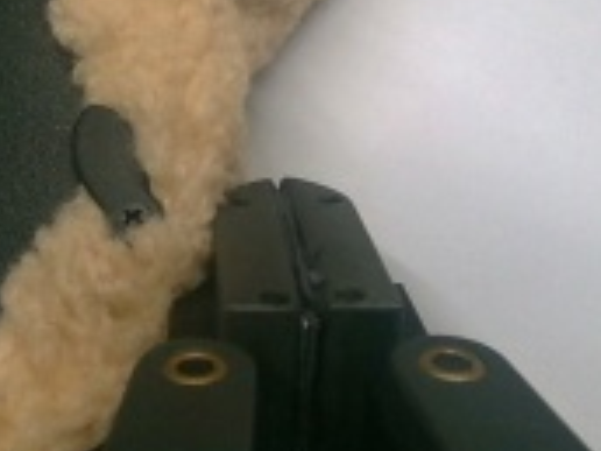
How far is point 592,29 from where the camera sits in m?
0.147

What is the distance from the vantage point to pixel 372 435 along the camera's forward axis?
0.246 ft

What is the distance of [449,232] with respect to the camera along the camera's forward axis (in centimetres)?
12.5

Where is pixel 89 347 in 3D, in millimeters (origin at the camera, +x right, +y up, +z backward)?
(-25, -15, -89)

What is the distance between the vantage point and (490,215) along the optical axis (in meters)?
0.127

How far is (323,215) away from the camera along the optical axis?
0.093m

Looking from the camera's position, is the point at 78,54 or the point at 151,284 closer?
the point at 151,284

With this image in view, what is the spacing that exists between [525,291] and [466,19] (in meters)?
0.054

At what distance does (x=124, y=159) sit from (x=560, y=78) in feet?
0.272

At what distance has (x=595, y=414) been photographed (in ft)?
0.376

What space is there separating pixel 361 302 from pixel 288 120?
6.2 centimetres

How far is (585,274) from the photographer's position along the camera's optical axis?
12.4 centimetres

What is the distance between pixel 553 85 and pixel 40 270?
3.76 inches

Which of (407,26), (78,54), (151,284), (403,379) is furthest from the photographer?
(407,26)

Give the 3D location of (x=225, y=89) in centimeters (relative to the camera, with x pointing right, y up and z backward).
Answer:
(-1.1, 1.9, -10.4)

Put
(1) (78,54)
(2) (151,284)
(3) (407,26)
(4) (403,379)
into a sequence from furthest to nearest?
(3) (407,26), (1) (78,54), (2) (151,284), (4) (403,379)

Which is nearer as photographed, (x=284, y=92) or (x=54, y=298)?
(x=54, y=298)

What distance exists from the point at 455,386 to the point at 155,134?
0.052 m

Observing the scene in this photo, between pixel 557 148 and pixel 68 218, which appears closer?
pixel 68 218

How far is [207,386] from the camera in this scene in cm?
6.5

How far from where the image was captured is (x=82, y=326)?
0.090 metres

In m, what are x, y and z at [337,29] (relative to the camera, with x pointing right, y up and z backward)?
(0.006, 0.036, -0.141)

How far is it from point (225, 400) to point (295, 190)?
0.041 metres
